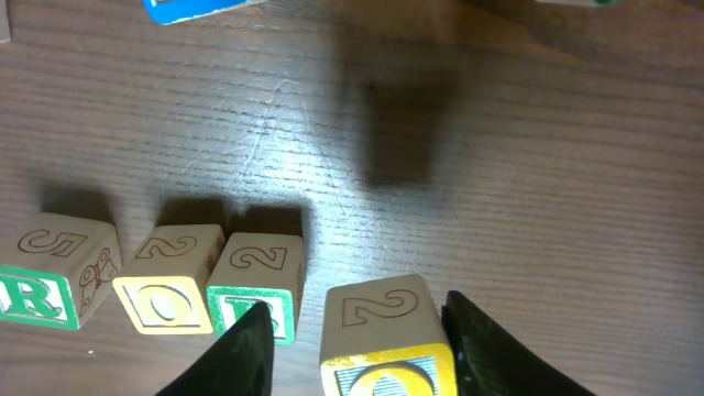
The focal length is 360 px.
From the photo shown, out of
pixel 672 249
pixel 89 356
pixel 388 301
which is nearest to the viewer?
pixel 388 301

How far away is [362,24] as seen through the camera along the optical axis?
105 mm

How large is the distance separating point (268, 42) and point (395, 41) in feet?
0.126

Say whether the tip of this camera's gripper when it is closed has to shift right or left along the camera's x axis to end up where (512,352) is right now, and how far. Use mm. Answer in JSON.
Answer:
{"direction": "right", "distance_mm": 29}

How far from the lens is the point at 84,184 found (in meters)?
0.136

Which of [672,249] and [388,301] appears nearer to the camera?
[388,301]

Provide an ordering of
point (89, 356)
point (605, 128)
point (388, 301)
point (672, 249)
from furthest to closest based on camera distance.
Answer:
1. point (89, 356)
2. point (672, 249)
3. point (605, 128)
4. point (388, 301)

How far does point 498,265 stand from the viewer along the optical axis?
0.500 feet

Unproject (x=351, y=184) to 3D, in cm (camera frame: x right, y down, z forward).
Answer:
(0.1, -0.5, 13.3)

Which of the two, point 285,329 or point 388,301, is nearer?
point 388,301

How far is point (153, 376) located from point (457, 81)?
0.721 ft

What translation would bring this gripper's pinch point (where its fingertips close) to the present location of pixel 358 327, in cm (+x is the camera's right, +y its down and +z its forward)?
(0.3, -0.2, -0.5)

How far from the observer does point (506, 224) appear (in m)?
0.141

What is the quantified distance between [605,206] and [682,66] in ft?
0.169

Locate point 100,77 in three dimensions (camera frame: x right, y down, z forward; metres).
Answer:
(-0.081, -0.039, 0.115)

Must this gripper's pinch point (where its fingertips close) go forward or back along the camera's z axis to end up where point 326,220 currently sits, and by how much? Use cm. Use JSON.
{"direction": "forward", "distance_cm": 4.7}

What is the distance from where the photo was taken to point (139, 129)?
0.407 ft

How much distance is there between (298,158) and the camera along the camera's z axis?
12.9 cm

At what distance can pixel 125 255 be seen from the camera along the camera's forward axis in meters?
0.154

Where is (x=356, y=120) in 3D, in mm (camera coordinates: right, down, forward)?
(3, -26, 121)

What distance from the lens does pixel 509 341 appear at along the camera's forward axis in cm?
6.7

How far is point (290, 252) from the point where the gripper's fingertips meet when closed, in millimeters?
50

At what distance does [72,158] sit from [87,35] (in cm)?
4.7

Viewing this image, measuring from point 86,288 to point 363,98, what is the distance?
12.4 cm

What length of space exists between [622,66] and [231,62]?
0.121 m

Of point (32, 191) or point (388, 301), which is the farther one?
point (32, 191)

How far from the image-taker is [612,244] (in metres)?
0.145
